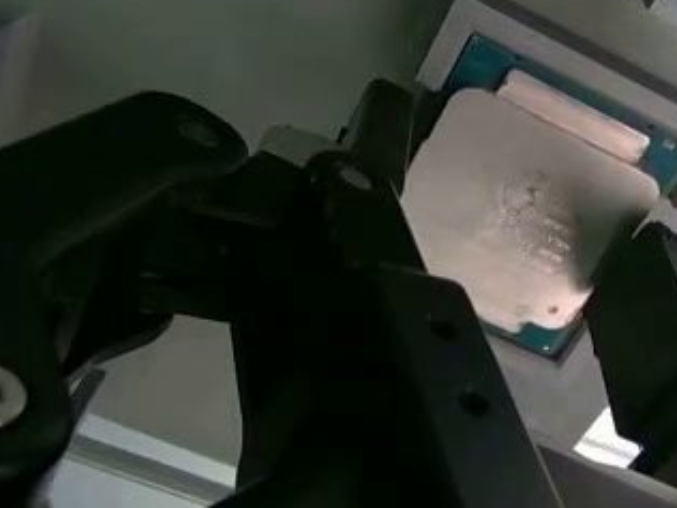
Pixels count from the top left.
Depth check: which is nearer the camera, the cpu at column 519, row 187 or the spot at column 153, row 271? spot at column 153, row 271
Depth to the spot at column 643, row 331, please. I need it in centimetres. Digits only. 13.2
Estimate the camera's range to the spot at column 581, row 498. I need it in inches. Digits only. 3.2
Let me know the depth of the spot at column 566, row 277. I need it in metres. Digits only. 0.160
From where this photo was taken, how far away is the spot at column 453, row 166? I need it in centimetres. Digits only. 15.1
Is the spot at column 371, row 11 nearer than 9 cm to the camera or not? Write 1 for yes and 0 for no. 0
